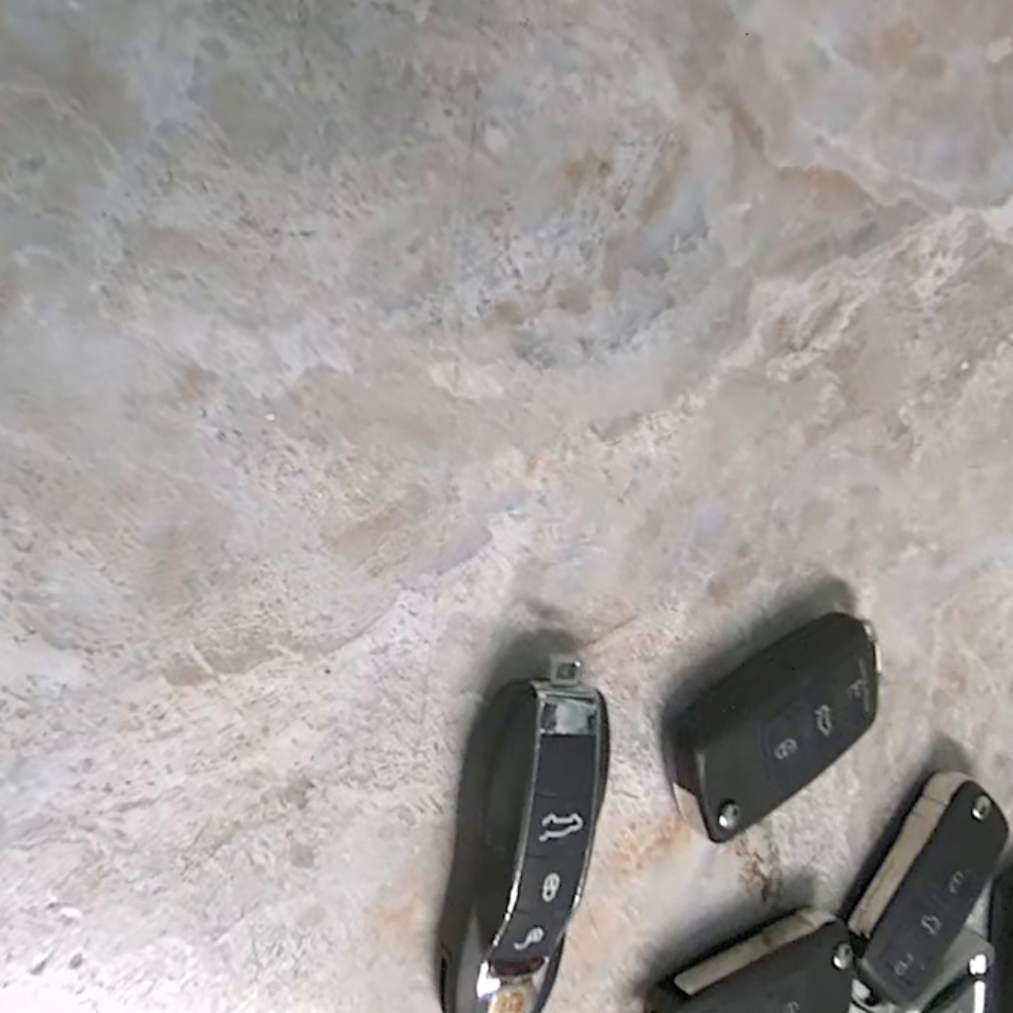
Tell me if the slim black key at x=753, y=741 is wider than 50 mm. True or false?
false
